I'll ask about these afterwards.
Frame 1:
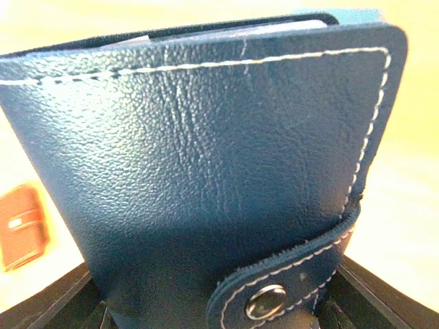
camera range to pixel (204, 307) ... 63 millimetres
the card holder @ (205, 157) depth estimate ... 50 millimetres
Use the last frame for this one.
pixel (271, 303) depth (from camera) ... 60 millimetres
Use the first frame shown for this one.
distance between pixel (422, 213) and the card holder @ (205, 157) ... 287 millimetres
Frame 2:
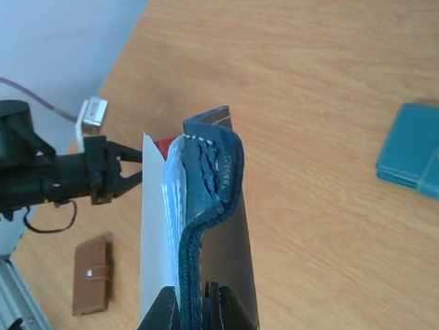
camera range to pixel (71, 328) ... 535 millimetres
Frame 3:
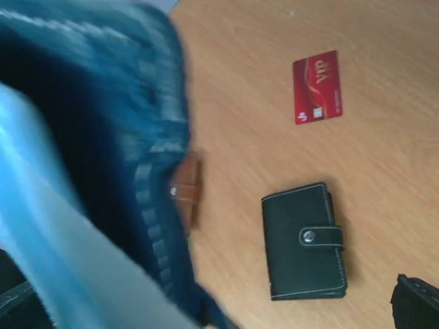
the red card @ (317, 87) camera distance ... 414 millimetres
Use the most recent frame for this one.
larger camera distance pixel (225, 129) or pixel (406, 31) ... pixel (225, 129)
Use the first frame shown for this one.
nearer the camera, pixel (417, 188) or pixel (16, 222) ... pixel (417, 188)
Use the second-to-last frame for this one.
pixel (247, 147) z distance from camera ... 468 millimetres
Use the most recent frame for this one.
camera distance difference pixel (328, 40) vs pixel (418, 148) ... 84 millimetres
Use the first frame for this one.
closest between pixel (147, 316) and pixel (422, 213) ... pixel (147, 316)
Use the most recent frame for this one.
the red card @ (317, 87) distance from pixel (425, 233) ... 192 millimetres
